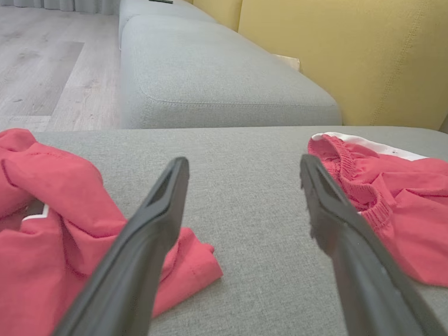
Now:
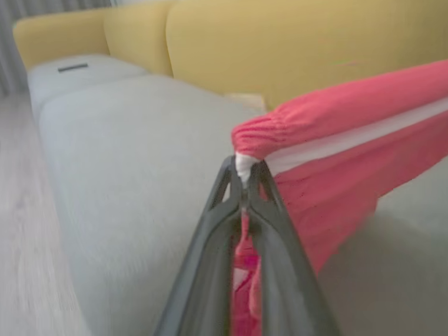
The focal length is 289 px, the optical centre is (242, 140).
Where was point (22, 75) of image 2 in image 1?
[116, 0]
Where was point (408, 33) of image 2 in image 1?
[417, 27]
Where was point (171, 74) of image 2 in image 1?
[236, 29]
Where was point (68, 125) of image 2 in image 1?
[147, 30]
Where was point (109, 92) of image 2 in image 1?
[183, 22]
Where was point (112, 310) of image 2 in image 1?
[143, 123]
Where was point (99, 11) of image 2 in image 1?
out of view
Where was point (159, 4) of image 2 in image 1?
out of view
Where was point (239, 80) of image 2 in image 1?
[286, 44]
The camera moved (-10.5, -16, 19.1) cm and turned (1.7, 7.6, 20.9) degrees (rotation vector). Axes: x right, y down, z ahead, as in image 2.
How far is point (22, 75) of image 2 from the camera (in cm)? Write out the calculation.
Same point in image 1: (116, 0)
Lens distortion: too large to triangulate
Estimated depth ≈ 280.0 cm
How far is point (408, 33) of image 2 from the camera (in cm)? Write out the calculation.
Same point in image 1: (417, 27)
Lens distortion: small
Corrected for the turn = (417, 27) rotated by (-1.7, -7.6, -20.9) degrees = (322, -2)
Parallax in x = 322 - 408 = -86 px
Pixels from centre = 322 - 242 = 80 px
Depth = (focal length · move right - pixels from centre · move ahead) / parallax = (289 · (-10.5) - 80 · 19.1) / (-86) = (-3034.5 - 1528) / (-86) = -4562.5 / (-86) = 53.1 cm
